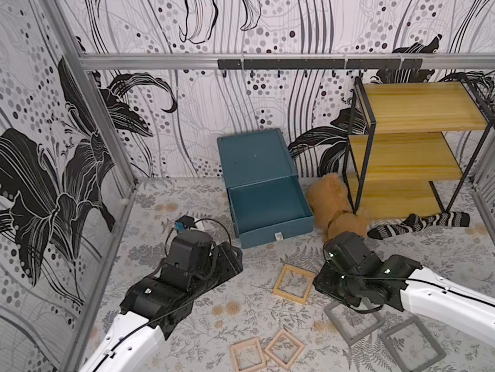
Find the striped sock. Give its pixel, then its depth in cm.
(412, 222), 109.9 cm
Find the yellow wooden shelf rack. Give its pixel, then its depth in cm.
(412, 148), 108.5 cm
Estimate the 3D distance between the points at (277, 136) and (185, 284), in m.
0.59
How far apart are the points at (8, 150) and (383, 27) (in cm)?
87.2
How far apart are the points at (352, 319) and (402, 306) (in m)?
0.36
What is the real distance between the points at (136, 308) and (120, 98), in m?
0.75
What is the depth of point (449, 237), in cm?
108.5
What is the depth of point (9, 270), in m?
0.74
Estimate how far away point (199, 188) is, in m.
1.21
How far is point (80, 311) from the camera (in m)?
0.99
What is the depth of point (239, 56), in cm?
93.0
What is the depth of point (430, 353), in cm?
86.5
